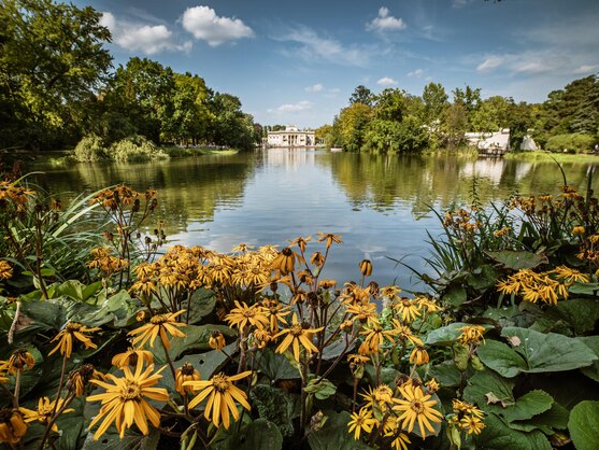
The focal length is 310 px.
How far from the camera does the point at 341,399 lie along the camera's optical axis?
1272mm

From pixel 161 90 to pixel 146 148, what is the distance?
54.6 feet

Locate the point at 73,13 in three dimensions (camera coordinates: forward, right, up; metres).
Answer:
(23.12, -17.08, 15.96)

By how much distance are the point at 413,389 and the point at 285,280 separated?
2.05 ft

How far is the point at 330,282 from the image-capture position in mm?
1369

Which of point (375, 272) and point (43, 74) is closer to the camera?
point (375, 272)

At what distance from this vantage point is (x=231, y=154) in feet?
165

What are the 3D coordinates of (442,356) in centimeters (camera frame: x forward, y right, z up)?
(220, 100, -92)

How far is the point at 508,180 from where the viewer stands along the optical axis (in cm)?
1829

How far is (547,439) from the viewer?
1280 millimetres

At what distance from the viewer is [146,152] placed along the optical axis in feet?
90.9

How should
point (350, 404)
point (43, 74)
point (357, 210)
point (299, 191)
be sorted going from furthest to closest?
point (43, 74) → point (299, 191) → point (357, 210) → point (350, 404)

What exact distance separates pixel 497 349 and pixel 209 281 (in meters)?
1.40

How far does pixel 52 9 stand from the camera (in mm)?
22620

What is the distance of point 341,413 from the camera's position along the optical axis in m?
1.09

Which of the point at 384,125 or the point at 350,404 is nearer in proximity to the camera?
the point at 350,404

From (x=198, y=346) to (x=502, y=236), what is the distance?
3.51 m

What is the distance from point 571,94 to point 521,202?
195ft

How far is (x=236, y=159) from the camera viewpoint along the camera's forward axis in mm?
37360

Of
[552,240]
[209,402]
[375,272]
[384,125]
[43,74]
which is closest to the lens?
[209,402]

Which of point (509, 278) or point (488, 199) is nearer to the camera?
point (509, 278)

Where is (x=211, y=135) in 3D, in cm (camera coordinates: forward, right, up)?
(5949, -1702, 1727)

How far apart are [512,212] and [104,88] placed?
30476mm
